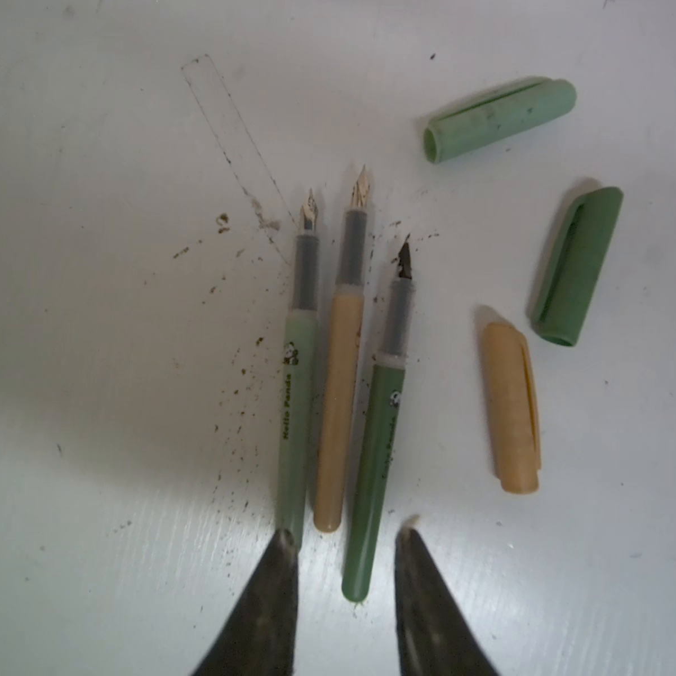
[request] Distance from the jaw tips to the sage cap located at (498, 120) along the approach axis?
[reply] 94 millimetres forward.
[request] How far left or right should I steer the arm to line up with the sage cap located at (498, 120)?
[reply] About 55 millimetres right, I think.
